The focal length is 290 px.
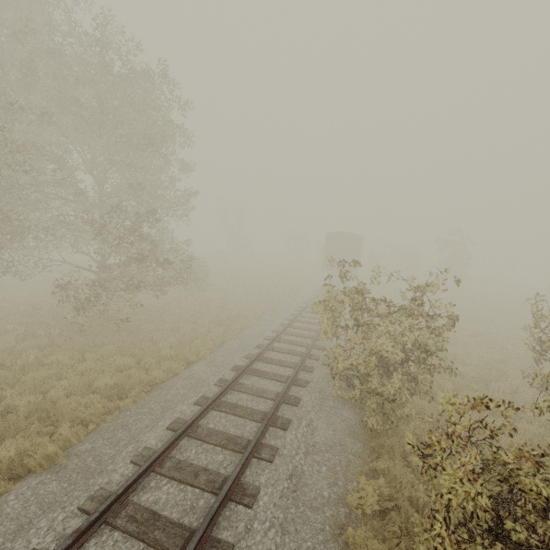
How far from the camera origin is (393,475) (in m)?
5.98

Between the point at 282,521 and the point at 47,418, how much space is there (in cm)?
662

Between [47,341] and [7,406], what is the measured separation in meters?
3.75

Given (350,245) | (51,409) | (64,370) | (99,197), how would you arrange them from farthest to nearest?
(350,245)
(99,197)
(64,370)
(51,409)

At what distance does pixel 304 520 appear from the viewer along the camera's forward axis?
4.88 metres

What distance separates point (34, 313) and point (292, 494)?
50.1ft

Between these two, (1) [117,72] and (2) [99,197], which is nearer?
(1) [117,72]

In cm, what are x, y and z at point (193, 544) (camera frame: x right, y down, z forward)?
(-111, 367, 403)

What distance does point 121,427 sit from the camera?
6736 mm

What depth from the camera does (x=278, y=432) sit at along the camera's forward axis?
6750 millimetres

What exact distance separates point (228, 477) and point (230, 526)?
0.70 meters

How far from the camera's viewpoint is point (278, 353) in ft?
36.6

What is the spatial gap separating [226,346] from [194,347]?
4.10 feet

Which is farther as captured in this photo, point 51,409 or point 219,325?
point 219,325

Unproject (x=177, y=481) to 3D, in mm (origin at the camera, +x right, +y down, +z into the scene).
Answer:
(-1733, 3665, 5259)

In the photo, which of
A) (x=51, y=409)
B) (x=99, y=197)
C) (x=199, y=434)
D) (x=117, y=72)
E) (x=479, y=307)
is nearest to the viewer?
(x=199, y=434)

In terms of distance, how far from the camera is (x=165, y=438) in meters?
6.32

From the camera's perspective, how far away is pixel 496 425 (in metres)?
8.08

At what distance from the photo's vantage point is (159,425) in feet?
22.1

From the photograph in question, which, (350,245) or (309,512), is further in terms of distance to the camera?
(350,245)

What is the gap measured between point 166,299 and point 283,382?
12.2 m

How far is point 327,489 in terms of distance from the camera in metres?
5.51
